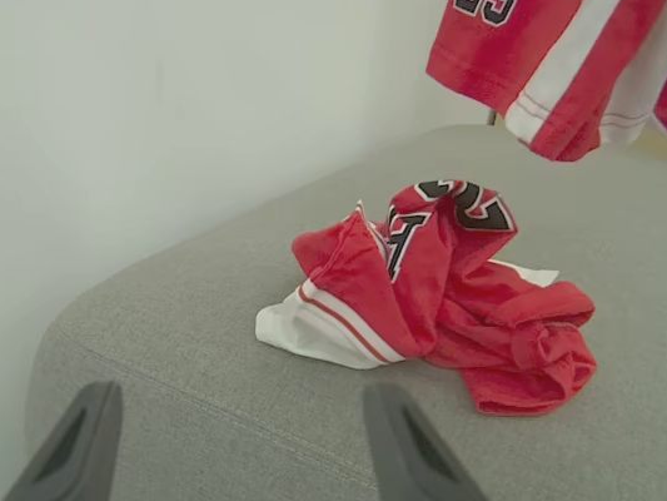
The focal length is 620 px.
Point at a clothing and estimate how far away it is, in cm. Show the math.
Pixel: (408, 294)
Opposite edges: (295, 240), (577, 329)
Size in the image = √((577 − 295)² + (329 − 240)²) = 296 px
Actual size ≈ 19.4 cm
Depth = focal length × actual size ÷ size in the image = 620 × 19.4 ÷ 296 = 40.6 cm
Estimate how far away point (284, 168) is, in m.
0.917
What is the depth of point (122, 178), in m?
0.664
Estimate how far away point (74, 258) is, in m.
0.651
